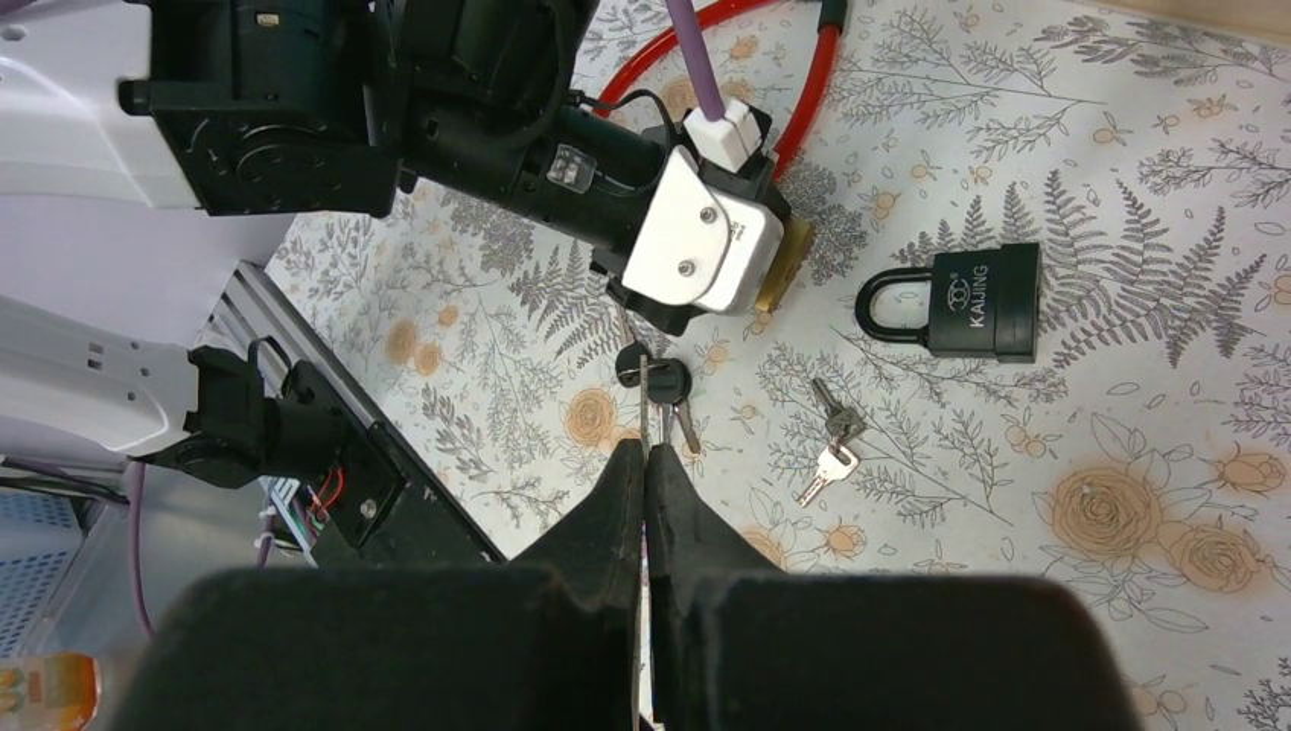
Q: Going from the silver key at [836, 460] to the black padlock at [984, 297], what are the camera-frame left/right, up/down and forward/back distances? Measure in cm. Count right and down and forward as positive.
A: [6.0, -8.4, -4.0]
Q: Is the black padlock less than 2.1 centimeters wide? Yes or no?
A: No.
